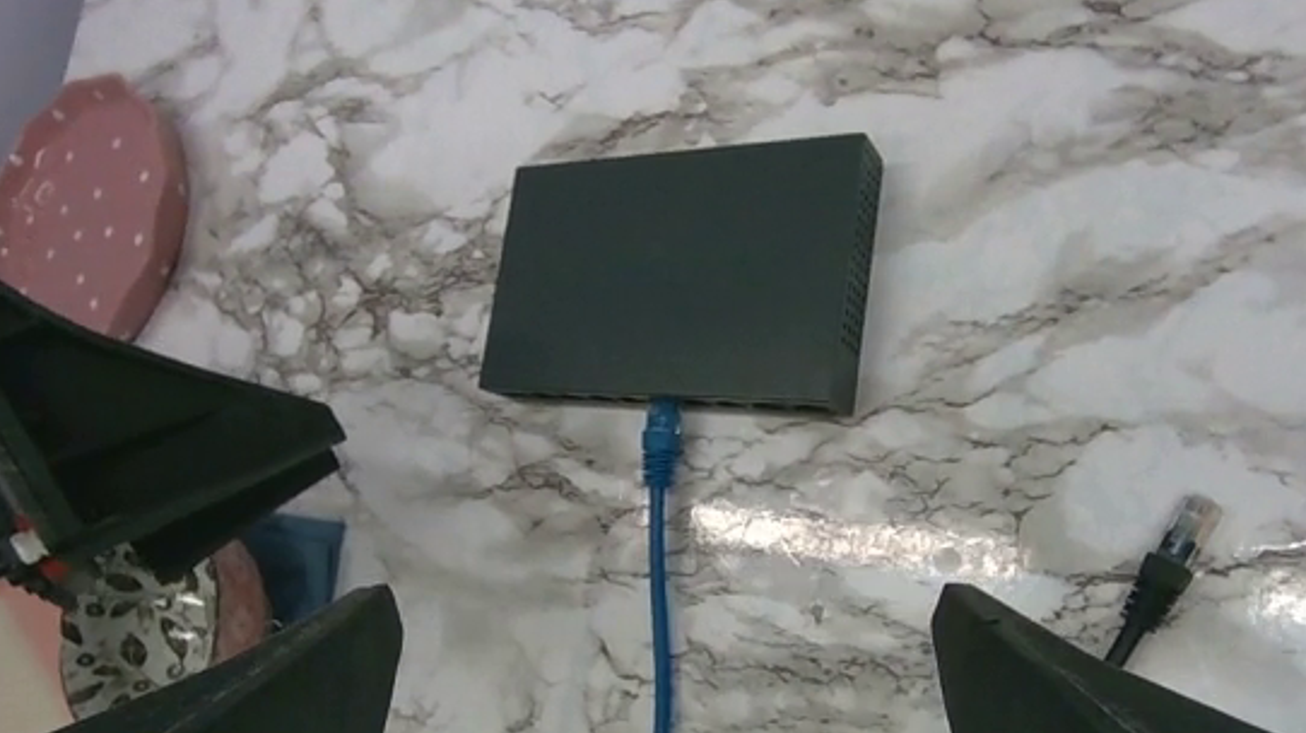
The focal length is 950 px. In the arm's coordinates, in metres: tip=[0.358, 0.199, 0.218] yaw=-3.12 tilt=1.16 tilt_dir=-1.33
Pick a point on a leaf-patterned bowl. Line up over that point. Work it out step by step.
Leaf-patterned bowl: pixel (140, 635)
Going straight down, the gripper lands at: (946, 664)
Error right in the picture ≈ -0.394 m
Error up in the picture ≈ 0.024 m
Picture right, in the arm's axes = (cos(yaw), sin(yaw)) = (cos(-3.12), sin(-3.12)) = (-1.000, -0.022)
Picture up, in the arm's axes = (-sin(yaw), cos(yaw)) = (0.022, -1.000)
Move = error right * picture right + error up * picture up = -0.394 * (-1.000, -0.022) + 0.024 * (0.022, -1.000) = (0.395, -0.015) m
Goal = tip + move = (0.358, 0.199) + (0.395, -0.015) = (0.753, 0.184) m
Length of the move = sqrt(0.395^2 + (-0.015)^2) = 0.395 m
Lined up to begin with (within 0.02 m)? 0.395 >= 0.02, so no
